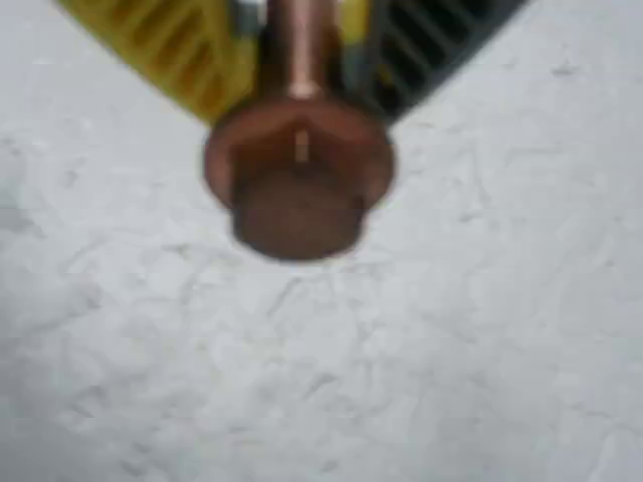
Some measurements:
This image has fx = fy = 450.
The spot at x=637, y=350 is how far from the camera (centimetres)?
22.8
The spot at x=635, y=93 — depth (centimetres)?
18.5
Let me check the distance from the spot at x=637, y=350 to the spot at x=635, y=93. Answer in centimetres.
12.7
